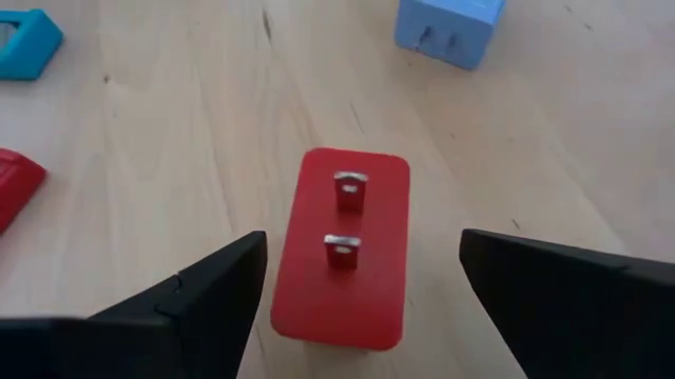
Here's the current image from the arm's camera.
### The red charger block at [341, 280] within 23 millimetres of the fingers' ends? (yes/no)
No.

